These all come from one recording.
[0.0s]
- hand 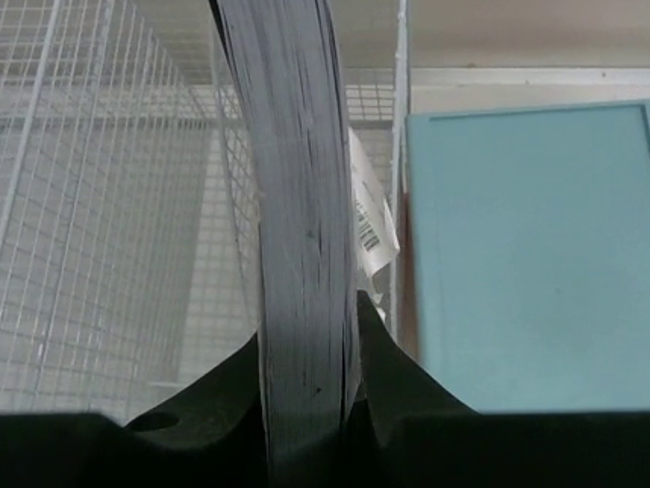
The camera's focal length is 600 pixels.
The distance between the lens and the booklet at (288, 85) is 0.069 meters.
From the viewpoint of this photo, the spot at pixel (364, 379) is 0.088 meters away.
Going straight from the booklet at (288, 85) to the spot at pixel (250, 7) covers 0.009 meters.
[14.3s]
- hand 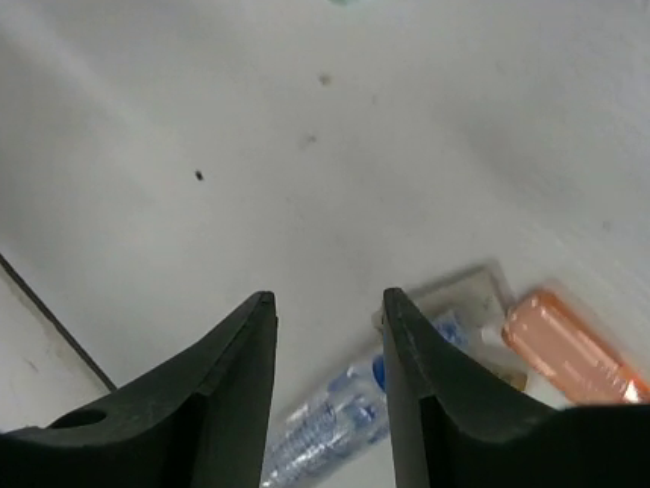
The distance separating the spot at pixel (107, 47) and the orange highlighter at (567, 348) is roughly 0.256 meters.
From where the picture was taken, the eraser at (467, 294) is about 0.238 meters away.
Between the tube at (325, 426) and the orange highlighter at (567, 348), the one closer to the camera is the orange highlighter.
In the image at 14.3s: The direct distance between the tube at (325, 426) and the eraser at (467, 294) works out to 0.096 meters.
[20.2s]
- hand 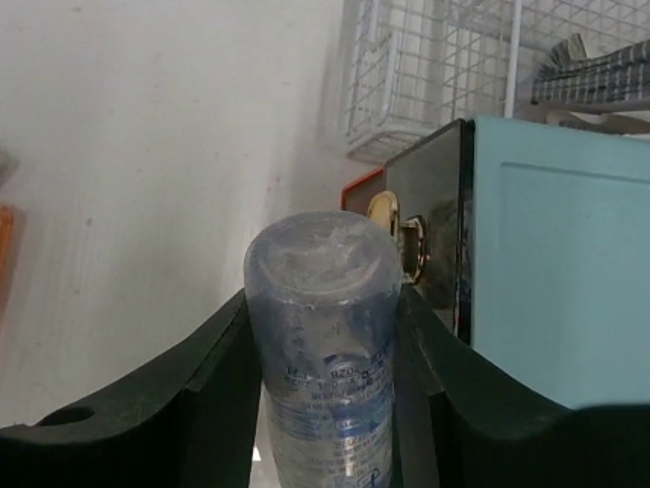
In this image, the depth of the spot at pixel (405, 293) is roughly 0.136 meters.
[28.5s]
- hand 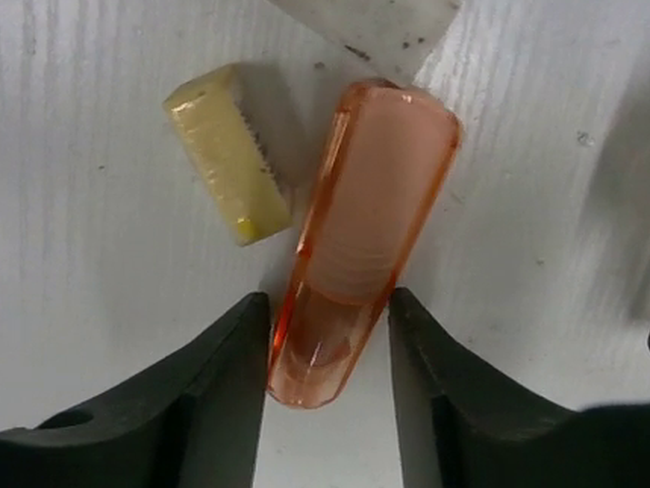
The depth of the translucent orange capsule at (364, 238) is 0.133 meters.
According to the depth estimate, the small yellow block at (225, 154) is 0.114 meters from the camera.
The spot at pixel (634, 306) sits 0.157 meters from the camera.
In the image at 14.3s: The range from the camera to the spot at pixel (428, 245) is 0.252 meters.
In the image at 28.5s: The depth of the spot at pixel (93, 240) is 0.146 meters.
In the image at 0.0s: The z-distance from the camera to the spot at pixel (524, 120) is 0.368 meters.
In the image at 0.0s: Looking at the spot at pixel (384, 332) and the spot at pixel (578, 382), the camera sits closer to the spot at pixel (384, 332).
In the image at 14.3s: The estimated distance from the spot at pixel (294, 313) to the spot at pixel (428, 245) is 0.073 meters.
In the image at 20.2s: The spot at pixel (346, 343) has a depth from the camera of 0.127 meters.
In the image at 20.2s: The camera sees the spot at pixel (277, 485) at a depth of 0.304 meters.
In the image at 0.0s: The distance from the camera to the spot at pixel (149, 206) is 0.547 meters.
